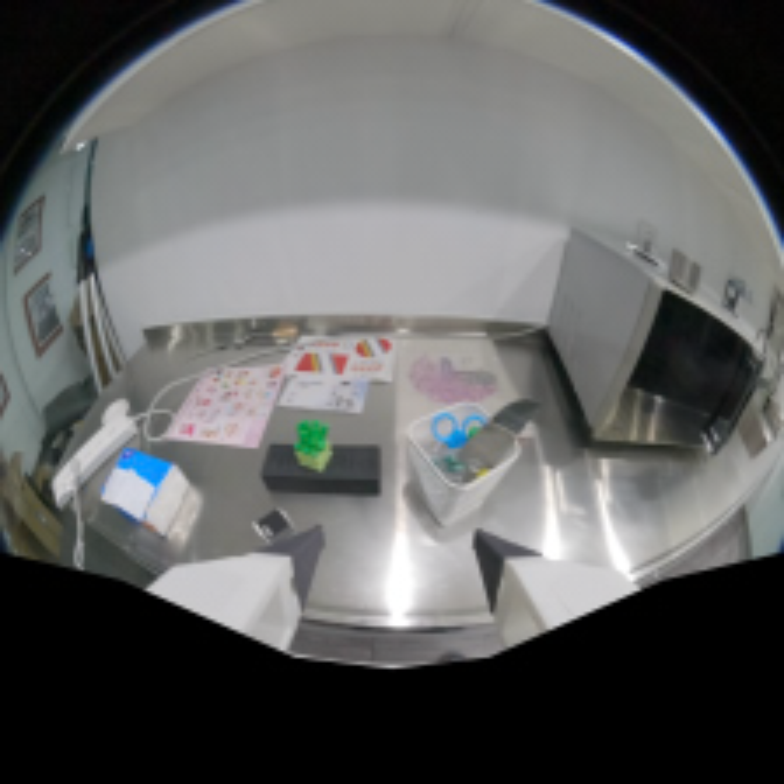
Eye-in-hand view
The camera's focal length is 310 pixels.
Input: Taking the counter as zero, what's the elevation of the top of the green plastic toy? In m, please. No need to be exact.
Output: About 0.09 m.
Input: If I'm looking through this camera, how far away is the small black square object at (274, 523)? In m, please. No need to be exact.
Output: About 0.33 m.
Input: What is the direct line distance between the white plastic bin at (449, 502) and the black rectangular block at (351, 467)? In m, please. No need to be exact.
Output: About 0.14 m.
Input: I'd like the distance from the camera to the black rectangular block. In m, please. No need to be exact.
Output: About 0.38 m.
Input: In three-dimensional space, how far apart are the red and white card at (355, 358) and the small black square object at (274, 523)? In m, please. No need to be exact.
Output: About 0.37 m.
